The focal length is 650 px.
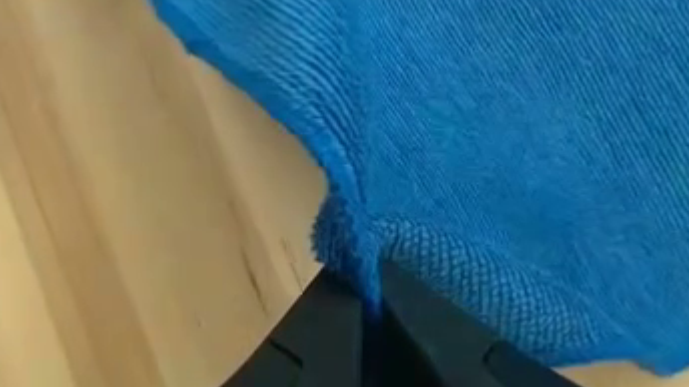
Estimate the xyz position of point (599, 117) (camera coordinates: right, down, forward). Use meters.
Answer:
(0.071, -0.021, 0.183)

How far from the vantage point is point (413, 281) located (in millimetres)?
96

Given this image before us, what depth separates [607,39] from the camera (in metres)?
0.19

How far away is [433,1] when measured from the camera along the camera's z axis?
0.20 m

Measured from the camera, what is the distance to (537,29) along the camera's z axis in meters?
0.19

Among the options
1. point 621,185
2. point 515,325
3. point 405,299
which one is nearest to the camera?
point 405,299

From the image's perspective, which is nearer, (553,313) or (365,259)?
(365,259)

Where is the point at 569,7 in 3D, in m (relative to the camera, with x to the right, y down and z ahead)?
(0.066, -0.054, 0.191)

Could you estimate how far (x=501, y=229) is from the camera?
0.587 ft

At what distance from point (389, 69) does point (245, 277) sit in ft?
0.25

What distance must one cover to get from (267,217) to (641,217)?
104mm

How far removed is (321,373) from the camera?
0.221 ft

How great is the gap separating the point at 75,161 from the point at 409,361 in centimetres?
16.5

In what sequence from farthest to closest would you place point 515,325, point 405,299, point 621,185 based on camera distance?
point 621,185 → point 515,325 → point 405,299

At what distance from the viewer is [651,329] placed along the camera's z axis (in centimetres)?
17.0

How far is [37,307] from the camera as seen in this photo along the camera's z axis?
0.20 meters

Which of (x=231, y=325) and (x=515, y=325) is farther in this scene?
(x=231, y=325)

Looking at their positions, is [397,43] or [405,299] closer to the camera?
[405,299]

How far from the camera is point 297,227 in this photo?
19.5 cm

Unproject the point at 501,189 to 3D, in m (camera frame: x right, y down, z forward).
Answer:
(0.043, -0.001, 0.181)

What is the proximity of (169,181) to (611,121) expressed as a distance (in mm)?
132

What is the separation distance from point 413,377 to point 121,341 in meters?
0.14
